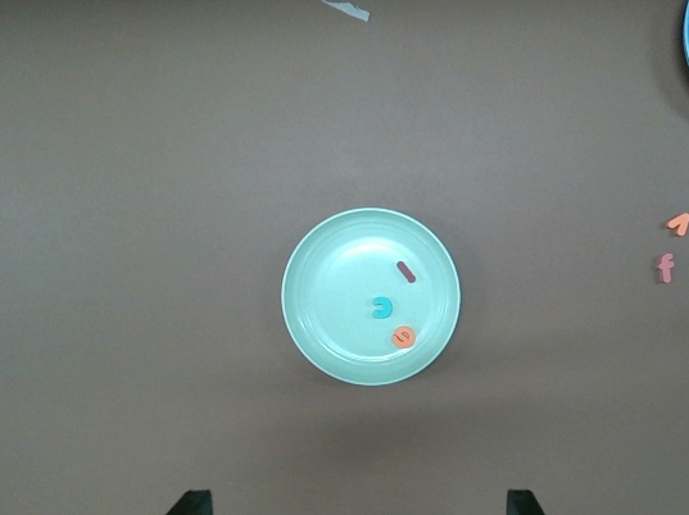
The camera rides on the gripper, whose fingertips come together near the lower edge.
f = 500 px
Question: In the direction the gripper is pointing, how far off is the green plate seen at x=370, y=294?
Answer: 410 millimeters

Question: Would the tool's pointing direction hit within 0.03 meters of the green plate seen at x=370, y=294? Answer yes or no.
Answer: no

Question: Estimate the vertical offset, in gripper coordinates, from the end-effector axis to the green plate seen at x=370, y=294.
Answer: up by 48 millimeters

